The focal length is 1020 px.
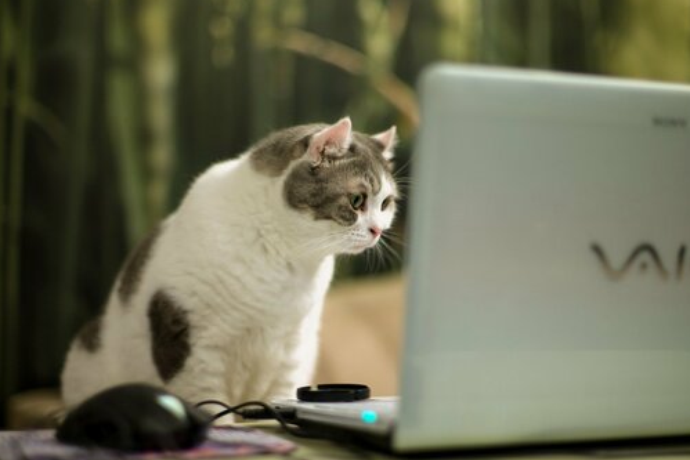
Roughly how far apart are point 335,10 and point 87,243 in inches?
36.0

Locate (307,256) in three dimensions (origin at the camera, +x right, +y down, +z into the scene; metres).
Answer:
(-0.06, 0.04, 1.52)

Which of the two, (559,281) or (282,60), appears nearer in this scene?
(559,281)

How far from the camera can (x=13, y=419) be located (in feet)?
7.73

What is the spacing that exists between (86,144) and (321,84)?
65 cm

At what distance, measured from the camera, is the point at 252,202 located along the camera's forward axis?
1519 millimetres

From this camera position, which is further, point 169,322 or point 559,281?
point 169,322

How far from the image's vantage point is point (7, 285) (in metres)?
2.46

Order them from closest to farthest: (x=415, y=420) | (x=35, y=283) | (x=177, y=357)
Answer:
(x=415, y=420) < (x=177, y=357) < (x=35, y=283)

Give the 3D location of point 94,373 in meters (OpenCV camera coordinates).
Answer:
(-0.40, 0.23, 1.63)

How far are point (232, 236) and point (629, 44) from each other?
2014 millimetres

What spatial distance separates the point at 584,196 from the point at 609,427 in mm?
205

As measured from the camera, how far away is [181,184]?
8.66ft

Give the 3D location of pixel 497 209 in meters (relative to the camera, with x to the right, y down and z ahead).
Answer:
(0.12, -0.02, 0.82)

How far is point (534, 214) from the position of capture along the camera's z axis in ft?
2.73

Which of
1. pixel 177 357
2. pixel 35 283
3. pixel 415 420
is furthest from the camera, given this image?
pixel 35 283

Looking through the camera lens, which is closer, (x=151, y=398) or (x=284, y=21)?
(x=151, y=398)

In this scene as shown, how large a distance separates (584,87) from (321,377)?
5.25 feet

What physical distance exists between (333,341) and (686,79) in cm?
150

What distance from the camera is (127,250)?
8.45 ft

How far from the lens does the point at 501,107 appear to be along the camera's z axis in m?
0.82

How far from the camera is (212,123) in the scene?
266cm

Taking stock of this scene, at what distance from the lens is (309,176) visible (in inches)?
59.2
